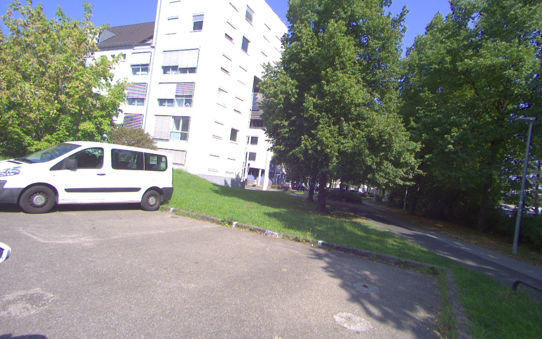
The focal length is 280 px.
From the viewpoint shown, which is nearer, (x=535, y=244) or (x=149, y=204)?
(x=149, y=204)

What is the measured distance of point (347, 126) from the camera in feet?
38.4

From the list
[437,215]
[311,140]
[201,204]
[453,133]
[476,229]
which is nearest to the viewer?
[201,204]

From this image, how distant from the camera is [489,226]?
15412mm

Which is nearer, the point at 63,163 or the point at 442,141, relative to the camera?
the point at 63,163

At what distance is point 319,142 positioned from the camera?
11633 mm

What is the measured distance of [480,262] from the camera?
7527 millimetres

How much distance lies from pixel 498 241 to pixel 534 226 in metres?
1.61

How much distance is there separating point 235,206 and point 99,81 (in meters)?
9.02

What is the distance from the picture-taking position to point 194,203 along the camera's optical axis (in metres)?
10.4

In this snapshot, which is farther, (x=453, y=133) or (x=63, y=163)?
(x=453, y=133)

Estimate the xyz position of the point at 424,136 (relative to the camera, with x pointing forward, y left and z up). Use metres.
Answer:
(12.99, -7.11, 1.83)

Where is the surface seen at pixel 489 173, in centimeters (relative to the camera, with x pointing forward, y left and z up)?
(1147, -894, 16)

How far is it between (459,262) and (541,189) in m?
61.0

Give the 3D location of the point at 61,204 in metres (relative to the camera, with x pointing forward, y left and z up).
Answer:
(6.93, 5.25, -0.64)

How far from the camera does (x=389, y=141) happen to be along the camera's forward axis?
10.8 m

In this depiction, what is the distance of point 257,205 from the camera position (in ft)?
44.5

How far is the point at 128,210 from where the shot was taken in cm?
882

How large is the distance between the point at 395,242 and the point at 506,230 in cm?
808

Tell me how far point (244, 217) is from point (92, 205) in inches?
170

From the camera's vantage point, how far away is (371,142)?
11.4 meters

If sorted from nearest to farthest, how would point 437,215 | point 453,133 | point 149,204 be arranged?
1. point 149,204
2. point 453,133
3. point 437,215

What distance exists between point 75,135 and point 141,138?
803cm
